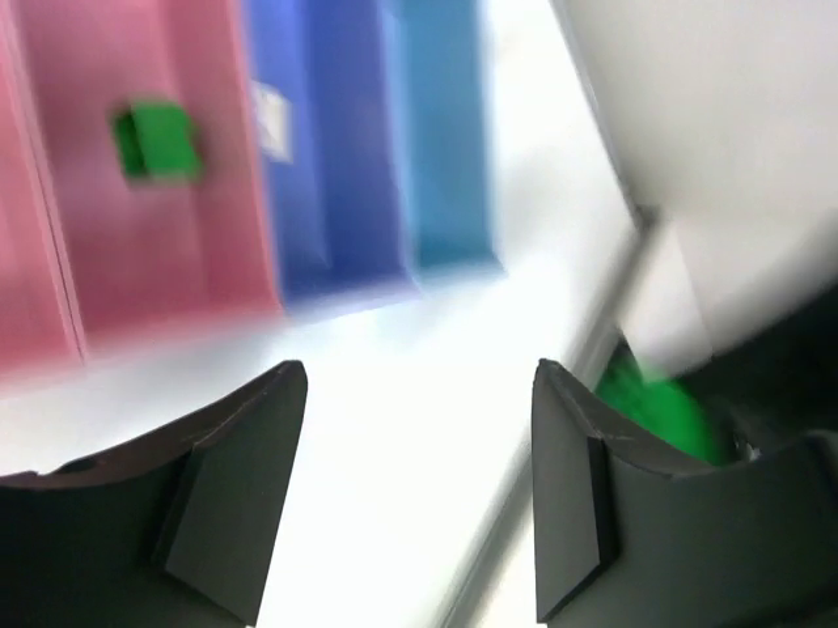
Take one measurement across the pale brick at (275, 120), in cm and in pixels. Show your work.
True span ≈ 4.1 cm
Opposite edges: (271, 87), (280, 161)
Span in the image = √((280 - 271)² + (161 - 87)²) = 75 px
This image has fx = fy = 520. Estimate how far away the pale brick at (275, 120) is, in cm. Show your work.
Distance = focal length × true span / span in the image = 520 × 4.1 / 75 = 28.4 cm
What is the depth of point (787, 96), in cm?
48.7
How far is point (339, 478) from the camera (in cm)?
34.5
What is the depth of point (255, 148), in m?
0.21
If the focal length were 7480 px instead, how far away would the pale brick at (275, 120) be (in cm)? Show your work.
Distance = focal length × true span / span in the image = 7480 × 4.1 / 75 = 408.9 cm
